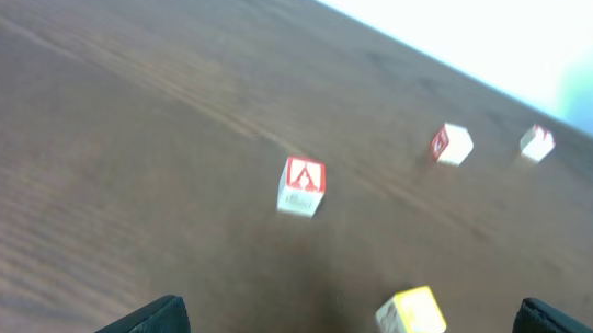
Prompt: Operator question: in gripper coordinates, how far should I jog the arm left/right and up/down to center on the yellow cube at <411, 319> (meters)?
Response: It's 0.040 meters right and 0.100 meters down in the gripper's frame.

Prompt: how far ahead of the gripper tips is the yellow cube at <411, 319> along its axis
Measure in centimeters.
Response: The yellow cube at <411, 319>: 9.5 centimeters.

